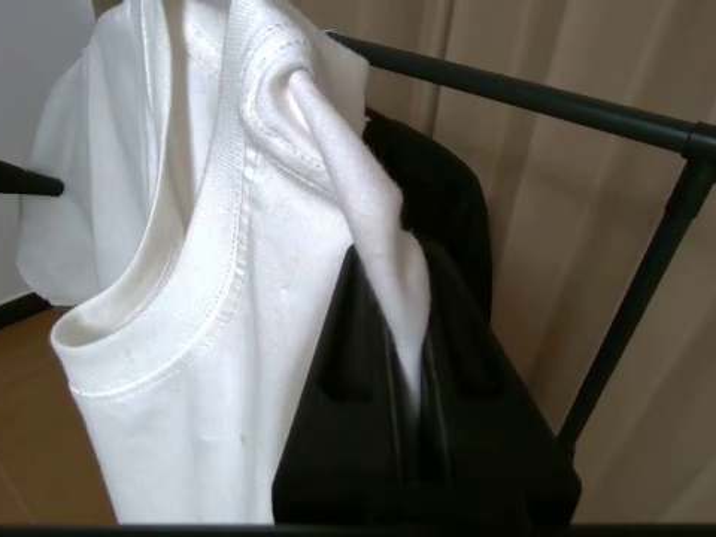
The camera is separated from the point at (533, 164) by 751 mm.
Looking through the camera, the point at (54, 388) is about 1478 mm away.
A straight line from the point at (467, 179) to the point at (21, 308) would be 1698 mm long.
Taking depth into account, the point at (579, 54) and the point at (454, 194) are 240 mm apart.
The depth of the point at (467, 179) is 633 mm.
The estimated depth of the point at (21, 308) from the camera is 1661 mm.
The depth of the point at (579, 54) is 615 mm.
